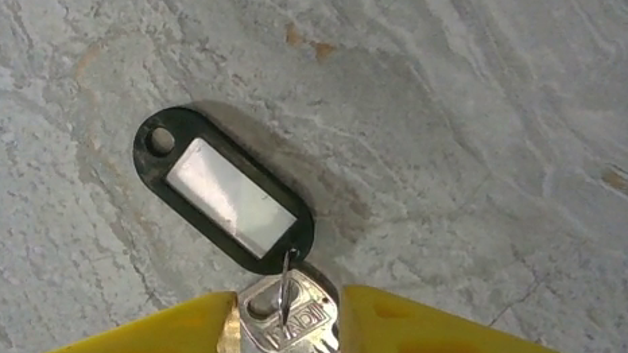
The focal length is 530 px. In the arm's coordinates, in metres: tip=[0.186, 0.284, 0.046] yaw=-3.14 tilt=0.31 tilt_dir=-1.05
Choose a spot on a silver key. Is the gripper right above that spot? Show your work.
Silver key: pixel (307, 317)
Where the gripper would land: (309, 244)
Gap right in the picture ≈ -0.001 m
Gap up in the picture ≈ -0.020 m
Picture right, in the arm's axes = (cos(yaw), sin(yaw)) = (cos(-3.14), sin(-3.14)) = (-1.000, -0.002)
Picture up, in the arm's axes = (-sin(yaw), cos(yaw)) = (0.002, -1.000)
Move = gap right × picture right + gap up × picture up = -0.001 × (-1.000, -0.002) + (-0.020) × (0.002, -1.000) = (0.001, 0.020) m
New position = tip + move = (0.186, 0.284) + (0.001, 0.020) = (0.187, 0.304) m
Distance to move = √(0.001² + 0.020²) = 0.02002 m
Lined up (within 0.02 m)? 0.02002 ≥ 0.02, so no
